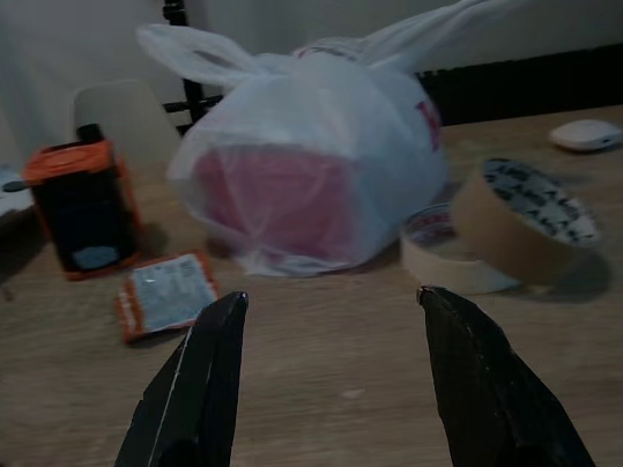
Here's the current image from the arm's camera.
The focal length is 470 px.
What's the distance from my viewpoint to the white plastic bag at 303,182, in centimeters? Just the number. 29.3
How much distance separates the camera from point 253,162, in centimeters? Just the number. 29.8
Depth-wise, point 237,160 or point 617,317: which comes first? point 617,317
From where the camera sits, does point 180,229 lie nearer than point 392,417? Nope.
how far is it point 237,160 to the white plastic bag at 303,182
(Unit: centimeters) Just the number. 4.5
